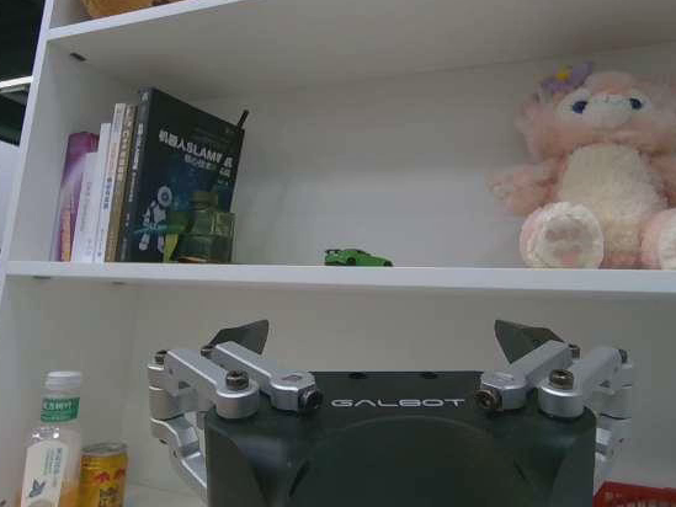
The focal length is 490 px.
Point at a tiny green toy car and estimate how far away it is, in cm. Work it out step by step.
Pixel: (354, 257)
Edges: (325, 256), (385, 258)
Size in the image = √((385 - 325)² + (258 - 256)²) = 60 px
Real size ≈ 6.8 cm
Distance = focal length × real size / size in the image = 490 × 6.8 / 60 = 55.5 cm
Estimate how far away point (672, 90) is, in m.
0.550
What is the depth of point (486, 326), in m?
0.643
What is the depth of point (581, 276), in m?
0.400
